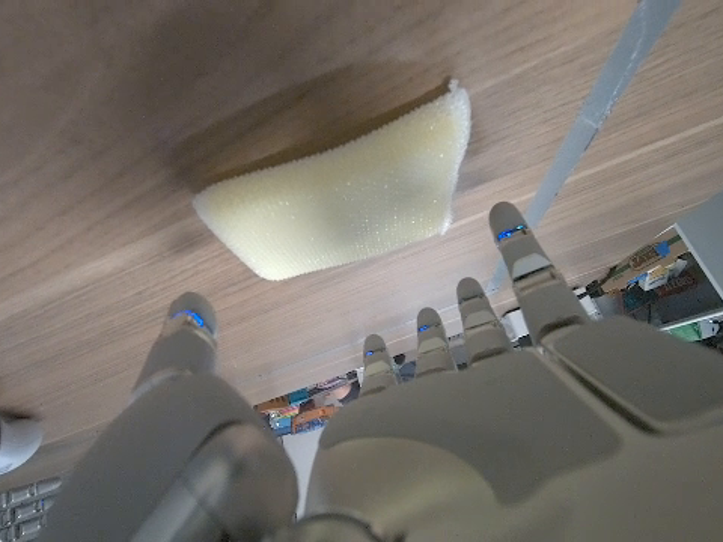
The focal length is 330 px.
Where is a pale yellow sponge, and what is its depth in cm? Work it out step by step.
Position in the image: (317, 213)
Endpoints: (232, 249), (465, 149)
Size in pixels = √((465 - 232)² + (249 - 149)²) = 254 px
Physical size ≈ 10.6 cm
Depth = focal length · physical size / size in pixels = 330 · 10.6 / 254 = 13.8 cm
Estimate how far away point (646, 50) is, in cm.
13.4
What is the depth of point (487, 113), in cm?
14.0
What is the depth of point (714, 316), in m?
1.28
